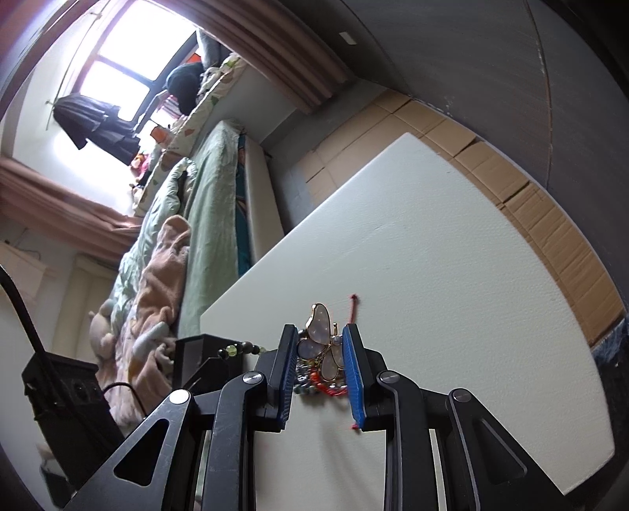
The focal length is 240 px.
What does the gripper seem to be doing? It seems to be picking up or placing some beaded jewellery at a white tabletop.
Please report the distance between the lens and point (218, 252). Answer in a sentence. Its depth is about 55.1 centimeters.
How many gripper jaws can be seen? Two gripper jaws can be seen.
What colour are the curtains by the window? Dusty pink or brownish pink
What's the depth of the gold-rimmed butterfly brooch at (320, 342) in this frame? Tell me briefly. Roughly 12.2 centimeters from the viewpoint.
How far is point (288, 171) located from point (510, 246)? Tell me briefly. Somewhere around 130.0 centimeters.
